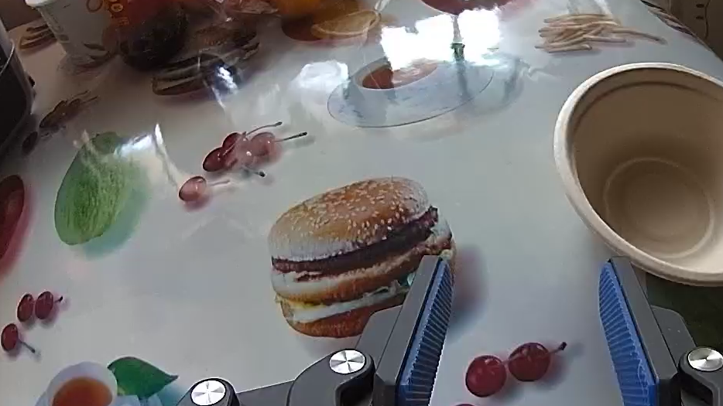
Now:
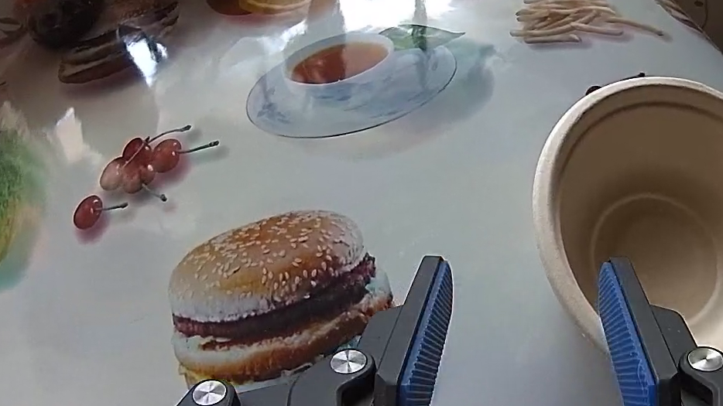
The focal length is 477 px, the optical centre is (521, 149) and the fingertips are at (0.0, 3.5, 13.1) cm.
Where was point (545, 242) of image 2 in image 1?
[569, 186]
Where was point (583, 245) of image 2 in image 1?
[598, 194]
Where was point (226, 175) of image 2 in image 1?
[314, 156]
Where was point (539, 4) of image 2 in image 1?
[557, 22]
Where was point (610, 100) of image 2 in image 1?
[608, 80]
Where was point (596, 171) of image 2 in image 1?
[603, 138]
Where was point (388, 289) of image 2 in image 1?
[449, 230]
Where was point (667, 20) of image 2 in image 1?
[664, 29]
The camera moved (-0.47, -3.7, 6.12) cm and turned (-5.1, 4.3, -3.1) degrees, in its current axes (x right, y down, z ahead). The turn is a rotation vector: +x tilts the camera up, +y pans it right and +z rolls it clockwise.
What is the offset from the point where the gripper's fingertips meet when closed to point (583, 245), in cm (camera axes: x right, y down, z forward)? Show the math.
Same point in image 1: (598, 194)
Lens distortion: small
With the camera's turn undone = (598, 194) rotated by (5.1, -4.3, 3.1) degrees = (560, 154)
Shift in y = 154 - 245 = -91 px
Pixels from centre = 154 - 149 = 5 px
Depth = (focal length * move down - pixels from centre * move ahead) / shift = (477 * (-3.7) - 5 * 6.12) / (-91) = (-1764.9 - 30.6) / (-91) = -1795.5 / (-91) = 19.7 cm
Right of the camera = (x - centre x) * depth / focal length = (583 - 521) * 19.7 / 477 = 2.6 cm
Down from the camera = (y - centre y) * depth / focal length = (245 - 149) * 19.7 / 477 = 4.0 cm
Offset = (right, down, depth) - fingertips = (2.6, 4.0, 19.7) - (0.0, 3.5, 13.1) = (2.6, 0.5, 6.6) cm
Would closing now pinch that exact spot? no
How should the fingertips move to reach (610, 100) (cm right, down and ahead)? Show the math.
Same point in image 1: (608, 80)
Lens distortion: small
With the camera's turn undone = (608, 80) rotated by (5.1, -4.3, 3.1) degrees = (577, 41)
Shift in y = 41 - 100 = -59 px
Pixels from centre = 41 - 149 = -108 px
Depth = (focal length * move down - pixels from centre * move ahead) / shift = (477 * (-3.7) - (-108) * 6.12) / (-59) = (-1764.9 - (-660.96)) / (-59) = -1103.94 / (-59) = 18.7 cm
Right of the camera = (x - centre x) * depth / focal length = (610 - 521) * 18.7 / 477 = 3.5 cm
Down from the camera = (y - centre y) * depth / focal length = (100 - 149) * 18.7 / 477 = -1.9 cm
Offset = (right, down, depth) - fingertips = (3.5, -1.9, 18.7) - (0.0, 3.5, 13.1) = (3.5, -5.4, 5.6) cm
Would closing now pinch that exact spot? no
